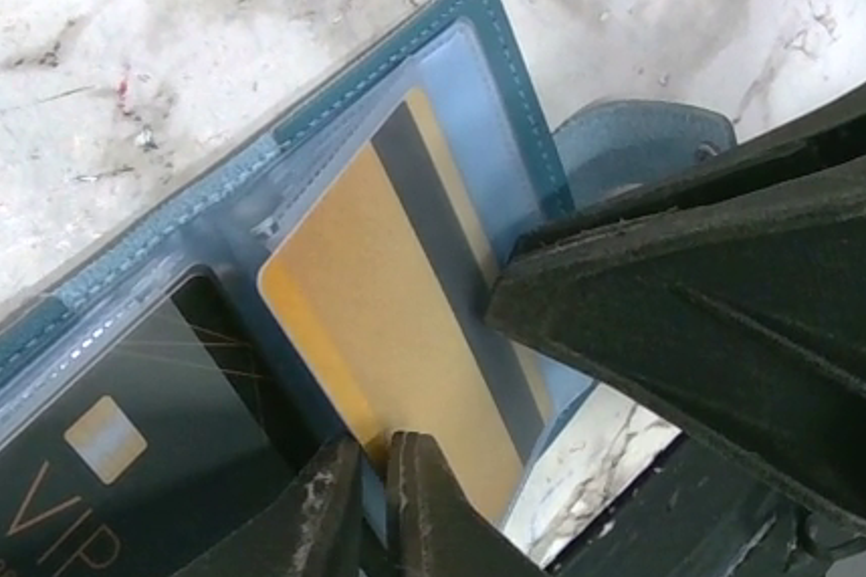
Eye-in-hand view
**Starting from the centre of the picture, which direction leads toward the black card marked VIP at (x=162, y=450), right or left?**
left

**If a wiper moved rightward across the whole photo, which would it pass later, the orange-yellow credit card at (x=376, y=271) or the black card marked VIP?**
the orange-yellow credit card

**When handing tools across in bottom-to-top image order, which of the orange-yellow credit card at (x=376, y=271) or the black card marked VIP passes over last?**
the orange-yellow credit card

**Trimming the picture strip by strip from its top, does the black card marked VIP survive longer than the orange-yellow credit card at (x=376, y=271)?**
yes

